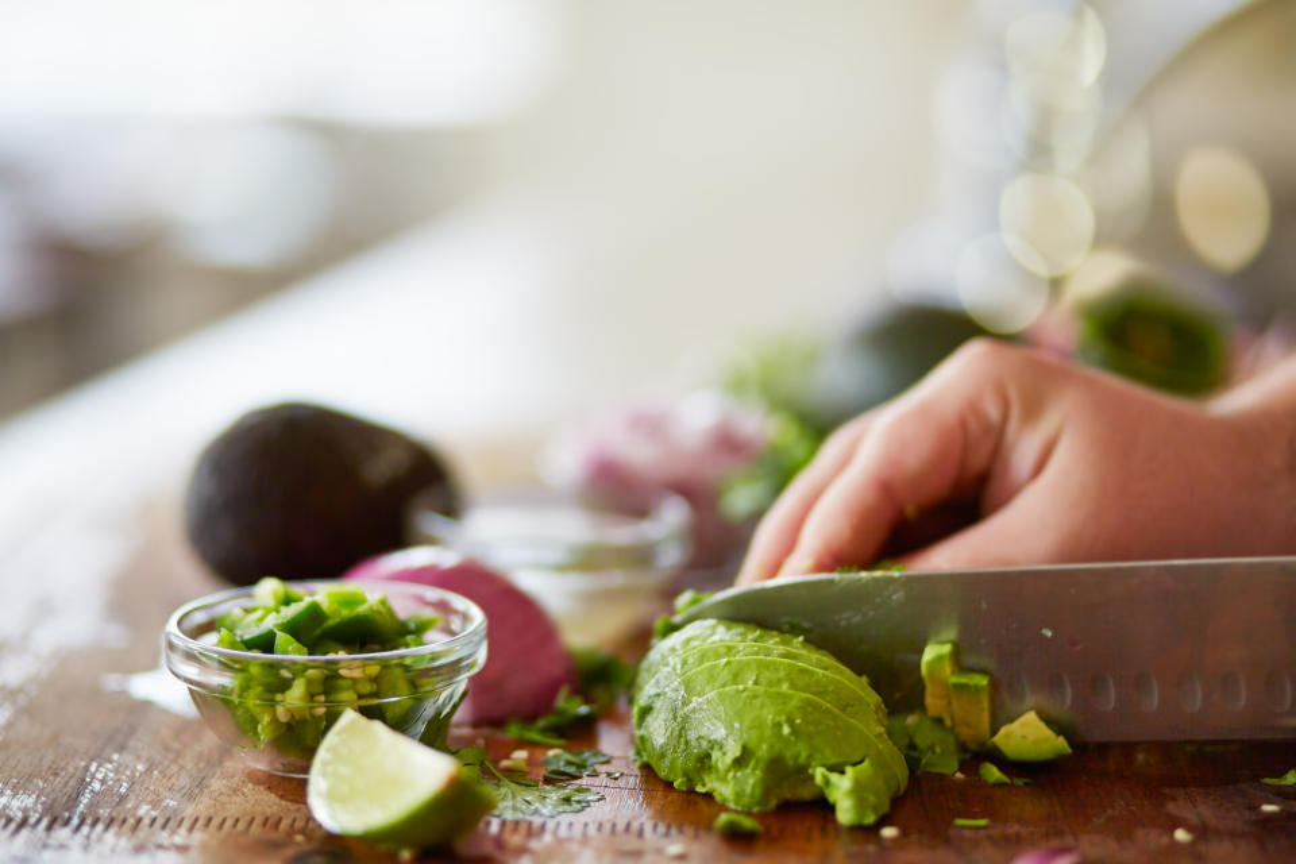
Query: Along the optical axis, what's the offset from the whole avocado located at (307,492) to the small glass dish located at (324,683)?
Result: approximately -198mm
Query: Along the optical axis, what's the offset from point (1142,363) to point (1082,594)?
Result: approximately -390mm
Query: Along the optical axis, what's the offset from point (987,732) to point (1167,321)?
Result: approximately 412mm
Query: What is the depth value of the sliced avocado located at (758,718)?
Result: approximately 523mm
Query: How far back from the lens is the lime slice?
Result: approximately 497mm
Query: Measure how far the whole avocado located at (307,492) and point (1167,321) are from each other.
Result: approximately 459mm
